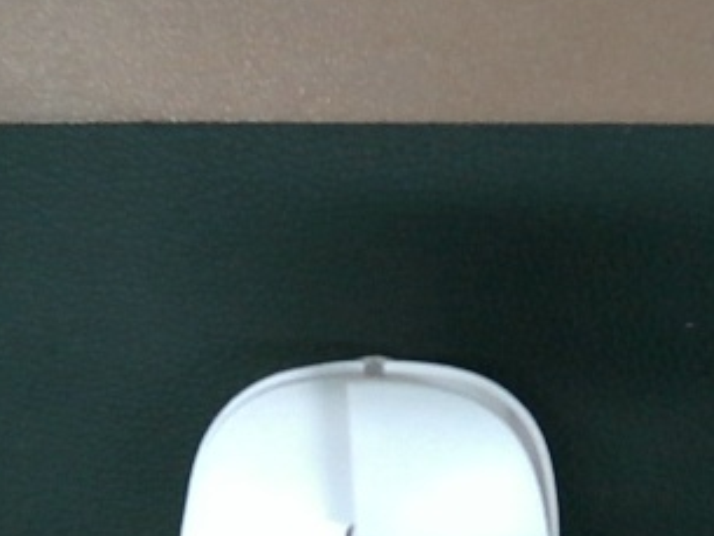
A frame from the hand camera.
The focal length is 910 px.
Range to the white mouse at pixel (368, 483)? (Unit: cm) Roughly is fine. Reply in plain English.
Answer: It's about 13 cm away.
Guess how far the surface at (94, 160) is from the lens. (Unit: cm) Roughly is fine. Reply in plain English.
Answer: Depth: 15 cm.
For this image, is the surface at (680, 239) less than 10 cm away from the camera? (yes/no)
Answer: no
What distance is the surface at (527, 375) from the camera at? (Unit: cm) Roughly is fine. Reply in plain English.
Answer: 15 cm or so.
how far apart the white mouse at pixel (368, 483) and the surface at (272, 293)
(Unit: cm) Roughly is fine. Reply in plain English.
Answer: They're about 4 cm apart.
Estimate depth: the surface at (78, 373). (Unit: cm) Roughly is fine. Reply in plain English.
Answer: Close to 16 cm.
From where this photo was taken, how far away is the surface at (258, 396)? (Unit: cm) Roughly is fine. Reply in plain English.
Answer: About 13 cm.
